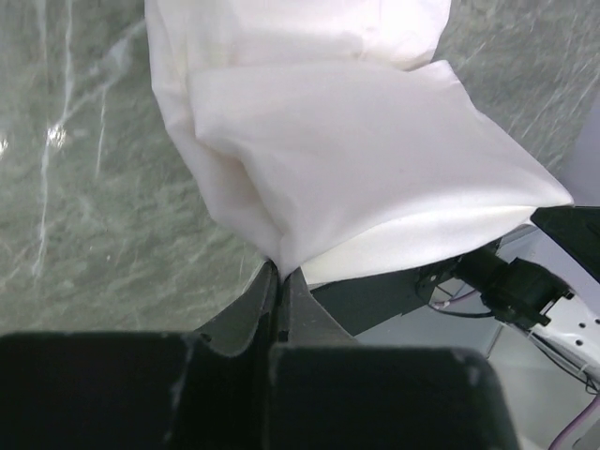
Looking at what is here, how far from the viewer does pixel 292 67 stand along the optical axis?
255 millimetres

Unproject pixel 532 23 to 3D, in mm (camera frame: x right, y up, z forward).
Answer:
(272, 236, 421)

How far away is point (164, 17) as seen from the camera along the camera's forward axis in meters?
0.22

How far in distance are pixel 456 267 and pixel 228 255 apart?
0.39m

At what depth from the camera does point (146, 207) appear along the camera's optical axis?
0.28m

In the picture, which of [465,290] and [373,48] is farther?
[465,290]

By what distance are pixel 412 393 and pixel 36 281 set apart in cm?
31.0

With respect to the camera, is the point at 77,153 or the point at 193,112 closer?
the point at 193,112

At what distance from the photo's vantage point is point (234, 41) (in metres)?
0.24

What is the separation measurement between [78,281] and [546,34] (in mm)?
574

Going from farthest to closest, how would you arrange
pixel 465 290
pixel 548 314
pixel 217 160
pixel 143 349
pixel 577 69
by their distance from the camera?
pixel 465 290, pixel 577 69, pixel 548 314, pixel 217 160, pixel 143 349

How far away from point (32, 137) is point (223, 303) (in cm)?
22.0

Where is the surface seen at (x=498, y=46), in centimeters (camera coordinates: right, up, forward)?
(22.5, 20.4, 40.9)

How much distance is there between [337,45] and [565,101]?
0.47m

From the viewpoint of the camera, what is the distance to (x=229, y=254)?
1.145 feet

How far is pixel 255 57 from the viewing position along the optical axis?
0.25 metres

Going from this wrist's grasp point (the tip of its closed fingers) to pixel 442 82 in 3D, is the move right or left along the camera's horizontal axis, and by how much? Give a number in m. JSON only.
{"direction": "right", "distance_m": 0.124}

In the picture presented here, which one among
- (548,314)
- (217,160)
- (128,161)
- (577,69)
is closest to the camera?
(217,160)

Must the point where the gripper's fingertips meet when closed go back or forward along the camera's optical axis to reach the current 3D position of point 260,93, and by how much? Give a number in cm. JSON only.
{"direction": "forward", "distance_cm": 8.7}

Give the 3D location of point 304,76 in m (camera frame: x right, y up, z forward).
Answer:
(0.004, 0.105, 0.254)

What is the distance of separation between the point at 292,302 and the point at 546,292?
1.642 feet

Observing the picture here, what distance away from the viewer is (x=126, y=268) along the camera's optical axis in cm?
29.9

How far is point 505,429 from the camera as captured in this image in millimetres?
29

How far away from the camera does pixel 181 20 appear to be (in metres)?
0.22

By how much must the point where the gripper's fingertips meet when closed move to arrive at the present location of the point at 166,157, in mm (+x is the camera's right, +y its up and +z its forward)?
(-93, 70, 124)

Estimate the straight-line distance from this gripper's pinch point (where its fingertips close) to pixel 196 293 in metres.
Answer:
0.23

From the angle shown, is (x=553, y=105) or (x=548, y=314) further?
(x=553, y=105)
